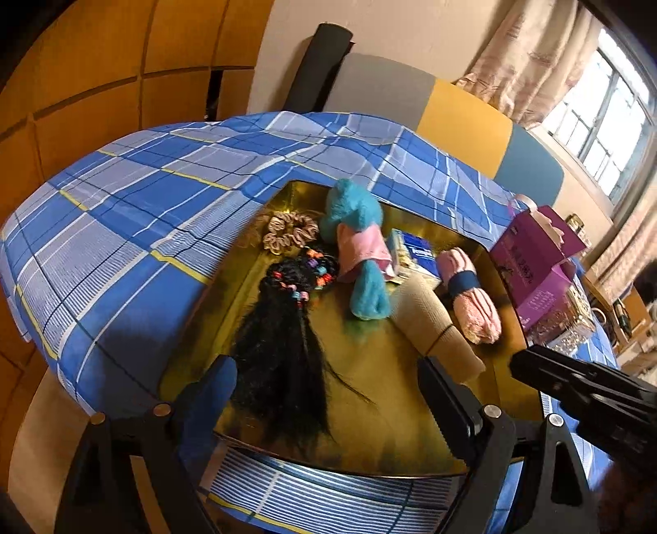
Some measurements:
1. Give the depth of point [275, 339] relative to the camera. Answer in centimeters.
About 16.2 centimetres
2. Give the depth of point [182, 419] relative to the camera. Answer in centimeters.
About 6.3 centimetres
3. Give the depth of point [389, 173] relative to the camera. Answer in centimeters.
About 52.5 centimetres
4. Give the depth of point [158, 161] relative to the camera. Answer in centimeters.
About 35.6 centimetres
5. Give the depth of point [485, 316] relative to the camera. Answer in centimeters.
About 21.7 centimetres
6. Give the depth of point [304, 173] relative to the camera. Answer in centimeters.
About 41.0 centimetres
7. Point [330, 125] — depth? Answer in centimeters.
About 65.5 centimetres
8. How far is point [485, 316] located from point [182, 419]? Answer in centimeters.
About 25.8 centimetres
